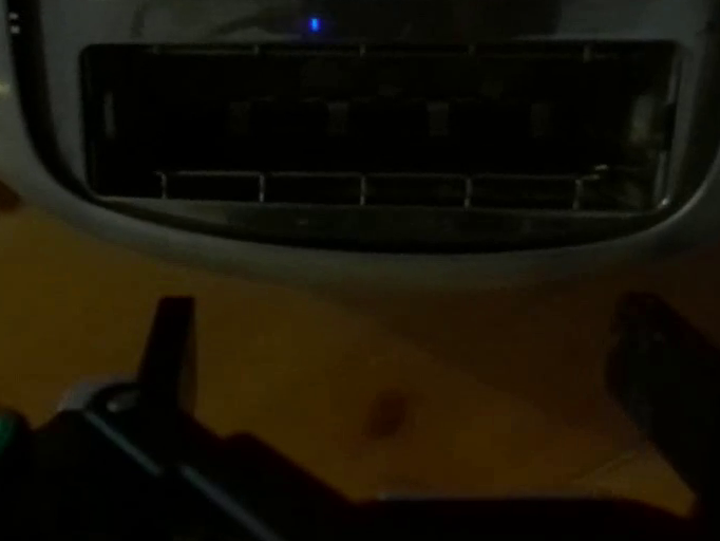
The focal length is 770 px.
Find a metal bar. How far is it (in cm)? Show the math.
Position in the image: (375, 19)
Edge pixels: (84, 21), (703, 18)
Size in pixels = sqrt((703 - 84)**2 + (21 - 18)**2) = 619 px
Real size ~ 14.1 cm
Distance = focal length * real size / size in pixels = 770 * 14.1 / 619 = 17.5 cm
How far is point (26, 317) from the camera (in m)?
0.411
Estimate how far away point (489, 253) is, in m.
0.181
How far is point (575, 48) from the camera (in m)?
0.180
